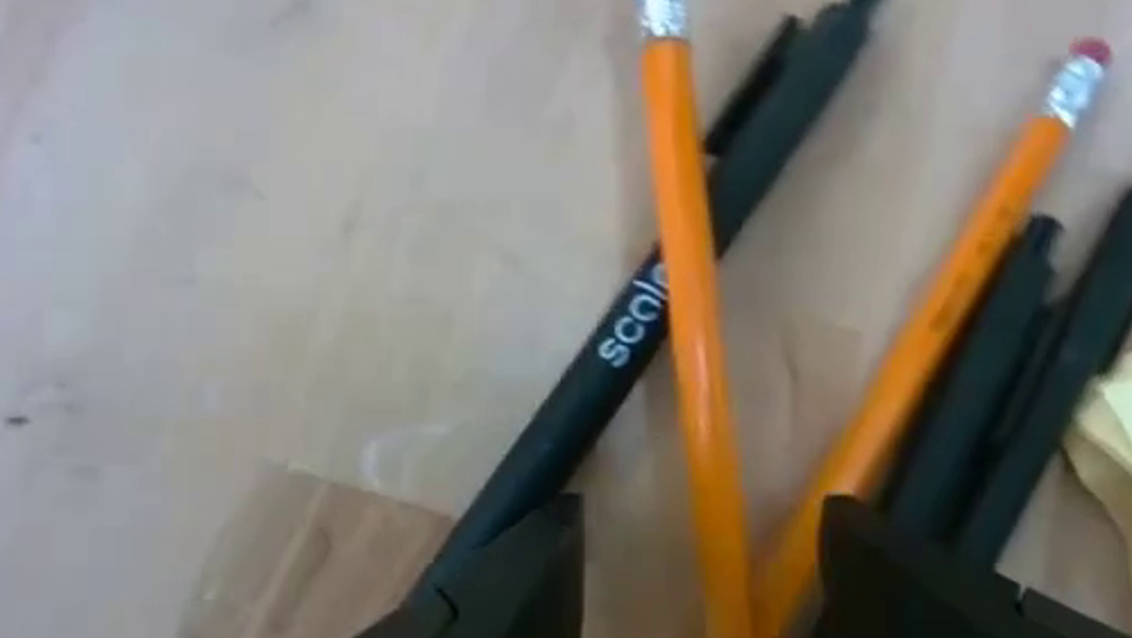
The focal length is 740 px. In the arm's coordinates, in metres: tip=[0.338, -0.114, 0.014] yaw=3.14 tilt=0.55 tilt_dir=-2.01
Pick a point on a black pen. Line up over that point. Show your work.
Black pen: at (801, 69)
Going straight down, the gripper lands at: (707, 525)
Error right in the picture ≈ 0.015 m
Error up in the picture ≈ 0.072 m
Picture right, in the arm's axes = (cos(yaw), sin(yaw)) = (cos(3.14), sin(3.14)) = (-1.000, 0.002)
Picture up, in the arm's axes = (-sin(yaw), cos(yaw)) = (-0.002, -1.000)
Move = error right × picture right + error up × picture up = 0.015 × (-1.000, 0.002) + 0.072 × (-0.002, -1.000) = (-0.015, -0.072) m
Goal = tip + move = (0.338, -0.114) + (-0.015, -0.072) = (0.323, -0.186) m
Length of the move = √((-0.015)² + (-0.072)²) = 0.074 m
Already lined up (within 0.02 m)? 0.074 ≥ 0.02, so no
